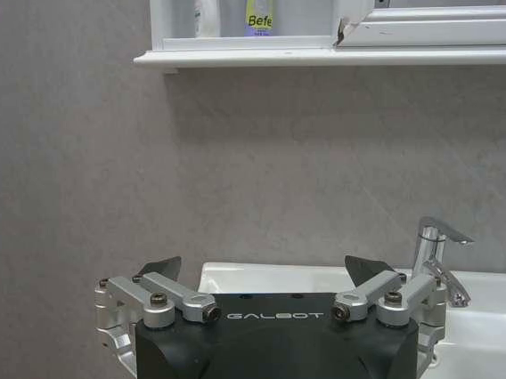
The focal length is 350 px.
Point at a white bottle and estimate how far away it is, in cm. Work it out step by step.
Pixel: (207, 8)
Opposite edges: (195, 1), (219, 0)
Size in pixels = √((219 - 195)² + (1 - 0)²) = 24 px
True size ≈ 3.7 cm
Distance = focal length × true size / size in pixels = 350 × 3.7 / 24 = 54.0 cm
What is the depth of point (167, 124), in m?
0.654
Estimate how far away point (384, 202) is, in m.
0.643
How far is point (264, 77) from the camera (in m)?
0.618
